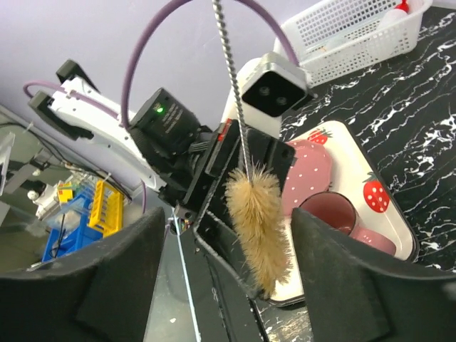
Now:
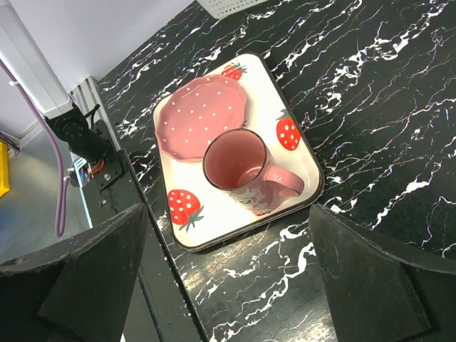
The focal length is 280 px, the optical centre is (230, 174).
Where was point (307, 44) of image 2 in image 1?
[393, 110]
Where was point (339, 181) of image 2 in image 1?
[436, 247]
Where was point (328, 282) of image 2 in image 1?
on the gripper
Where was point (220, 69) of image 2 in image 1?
[306, 134]
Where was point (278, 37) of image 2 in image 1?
[362, 104]
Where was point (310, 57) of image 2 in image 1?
[396, 122]
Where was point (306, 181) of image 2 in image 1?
[398, 245]
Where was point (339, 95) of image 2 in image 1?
[431, 158]
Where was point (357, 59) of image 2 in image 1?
[450, 123]
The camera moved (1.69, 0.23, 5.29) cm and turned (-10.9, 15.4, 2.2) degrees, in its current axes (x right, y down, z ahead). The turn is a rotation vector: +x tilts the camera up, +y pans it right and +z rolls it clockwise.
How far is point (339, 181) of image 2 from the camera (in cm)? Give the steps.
Same point in image 1: (436, 247)
Lens distortion: small
With the camera's turn undone = (436, 247) rotated by (10.9, -15.4, -2.2) degrees = (335, 181)
Disparity in x = 335 - 339 = -4 px, too small to triangulate
Depth ≈ 41.2 cm
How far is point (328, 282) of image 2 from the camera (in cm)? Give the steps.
Same point in image 1: it moves with the camera, so can't triangulate
Depth ≈ 12.0 cm
